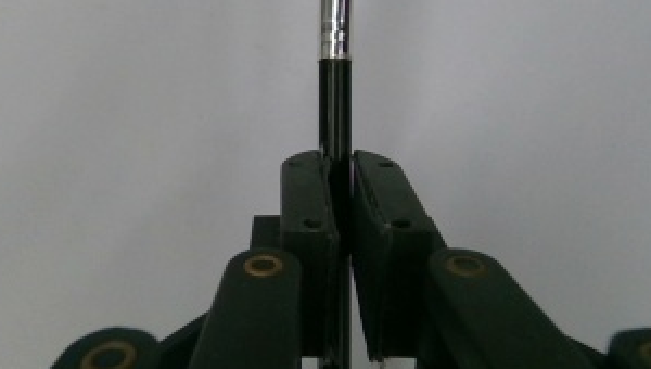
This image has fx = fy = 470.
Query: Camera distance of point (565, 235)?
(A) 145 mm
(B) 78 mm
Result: A
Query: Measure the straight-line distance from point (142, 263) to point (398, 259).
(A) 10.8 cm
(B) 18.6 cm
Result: A
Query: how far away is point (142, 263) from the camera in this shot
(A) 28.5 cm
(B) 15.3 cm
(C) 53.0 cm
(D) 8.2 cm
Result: B
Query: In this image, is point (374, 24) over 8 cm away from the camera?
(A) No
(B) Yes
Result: B
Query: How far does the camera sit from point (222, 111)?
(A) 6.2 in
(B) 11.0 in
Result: A
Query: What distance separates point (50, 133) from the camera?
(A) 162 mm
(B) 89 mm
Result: A
